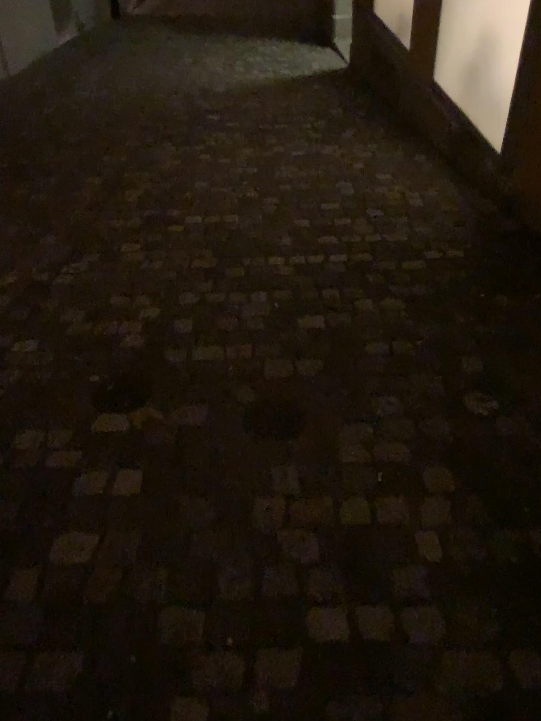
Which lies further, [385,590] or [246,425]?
[246,425]

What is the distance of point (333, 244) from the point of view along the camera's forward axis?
296 cm

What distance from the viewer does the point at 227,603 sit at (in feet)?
4.69

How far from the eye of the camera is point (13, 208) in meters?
3.42

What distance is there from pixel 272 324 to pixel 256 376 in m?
0.31

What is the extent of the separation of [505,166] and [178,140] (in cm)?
219

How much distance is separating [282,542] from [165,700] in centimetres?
43

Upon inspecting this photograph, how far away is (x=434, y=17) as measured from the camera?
4039 mm

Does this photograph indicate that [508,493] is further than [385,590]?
Yes

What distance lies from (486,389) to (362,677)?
1002 mm

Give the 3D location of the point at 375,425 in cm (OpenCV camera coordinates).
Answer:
(29, 18, 191)

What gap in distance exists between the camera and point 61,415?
199 centimetres

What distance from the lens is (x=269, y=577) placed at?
1484 mm

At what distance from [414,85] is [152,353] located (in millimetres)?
3092

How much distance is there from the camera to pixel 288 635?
1364 millimetres

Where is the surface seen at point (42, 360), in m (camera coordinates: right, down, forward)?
(-0.75, 0.00, 2.24)

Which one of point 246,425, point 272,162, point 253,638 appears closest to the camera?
point 253,638

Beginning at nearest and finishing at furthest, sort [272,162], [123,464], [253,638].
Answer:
[253,638], [123,464], [272,162]

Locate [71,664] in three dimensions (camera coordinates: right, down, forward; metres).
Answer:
(-0.38, 0.58, 1.32)

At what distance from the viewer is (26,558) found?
5.09 ft

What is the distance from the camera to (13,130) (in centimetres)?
471

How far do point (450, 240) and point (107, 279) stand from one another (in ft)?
4.82

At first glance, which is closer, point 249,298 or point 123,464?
point 123,464
